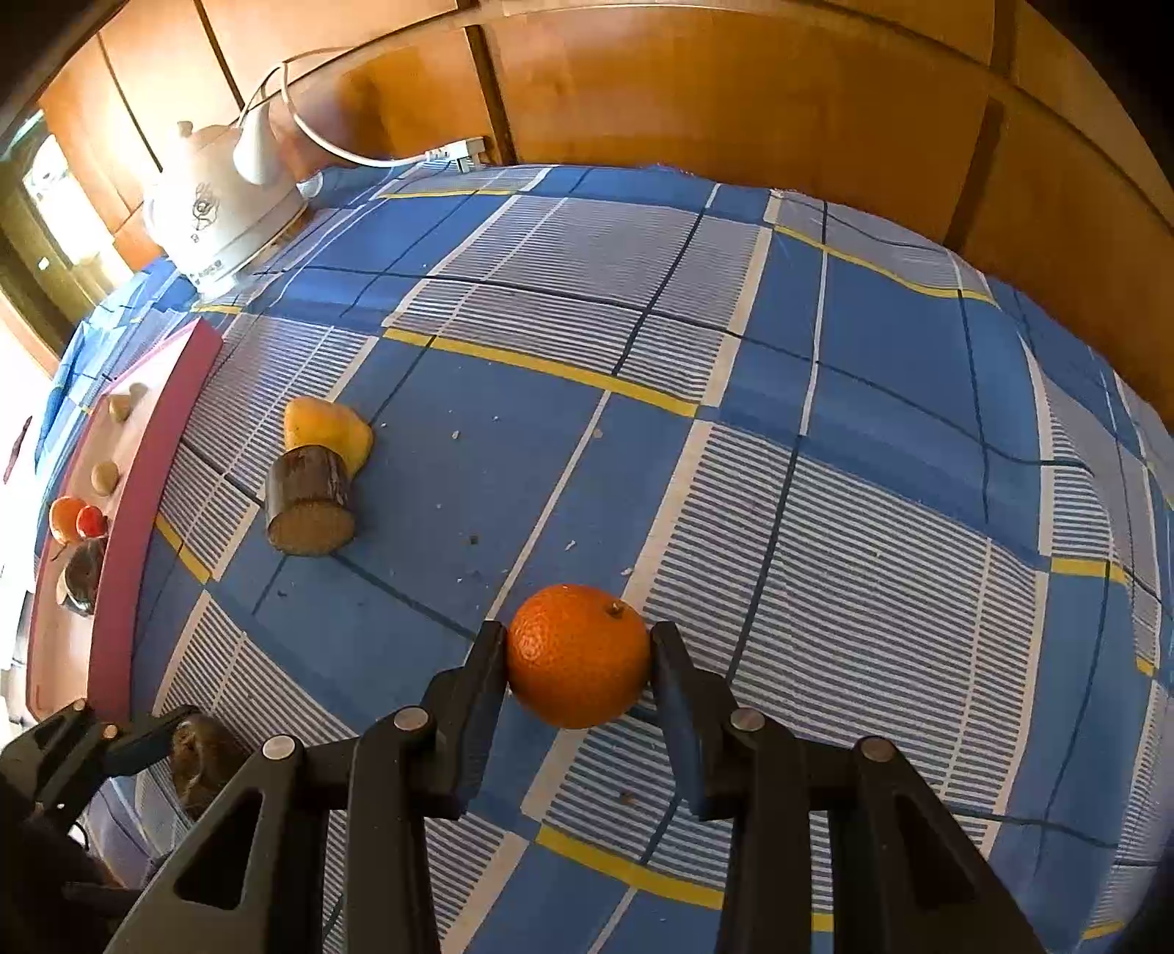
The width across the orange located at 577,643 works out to 4 cm.
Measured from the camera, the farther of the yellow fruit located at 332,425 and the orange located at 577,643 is the yellow fruit.
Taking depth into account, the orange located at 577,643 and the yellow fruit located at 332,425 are 13 cm apart.
